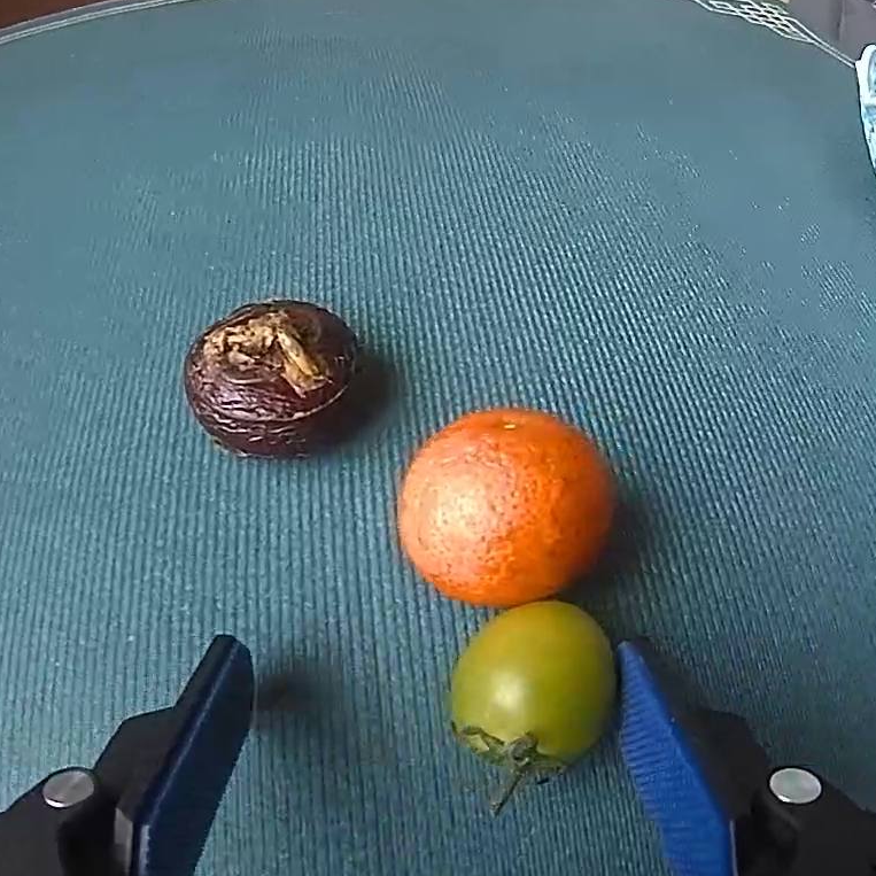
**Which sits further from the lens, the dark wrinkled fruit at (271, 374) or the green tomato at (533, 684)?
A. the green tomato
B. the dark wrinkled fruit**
B

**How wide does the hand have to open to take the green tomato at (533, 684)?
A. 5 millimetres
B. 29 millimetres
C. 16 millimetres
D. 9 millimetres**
B

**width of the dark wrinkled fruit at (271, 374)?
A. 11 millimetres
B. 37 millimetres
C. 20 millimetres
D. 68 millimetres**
B

